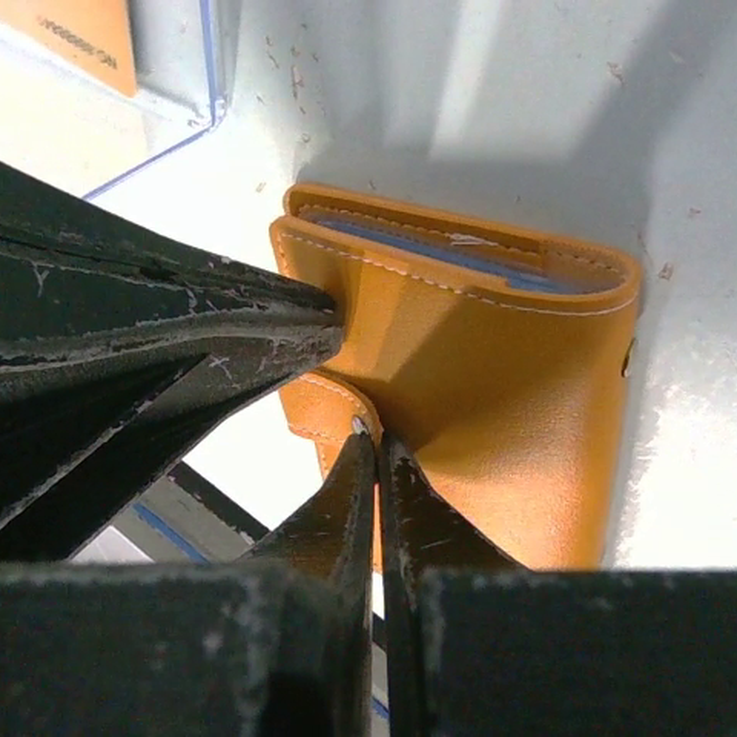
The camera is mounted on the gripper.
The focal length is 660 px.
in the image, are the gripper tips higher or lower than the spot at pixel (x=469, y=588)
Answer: higher
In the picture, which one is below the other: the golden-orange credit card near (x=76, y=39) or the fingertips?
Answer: the fingertips
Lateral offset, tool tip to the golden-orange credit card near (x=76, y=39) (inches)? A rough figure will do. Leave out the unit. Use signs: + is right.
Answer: -3
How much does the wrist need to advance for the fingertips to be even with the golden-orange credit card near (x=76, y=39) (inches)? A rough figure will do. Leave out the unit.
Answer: 3
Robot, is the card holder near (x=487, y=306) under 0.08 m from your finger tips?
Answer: yep
